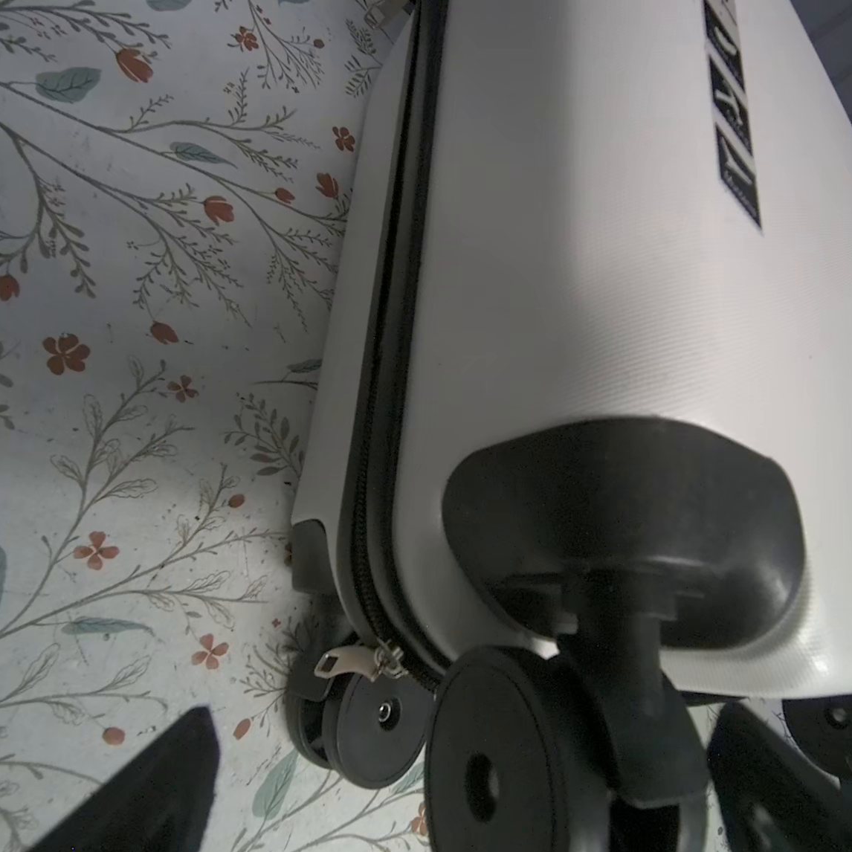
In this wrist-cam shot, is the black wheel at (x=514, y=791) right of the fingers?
yes
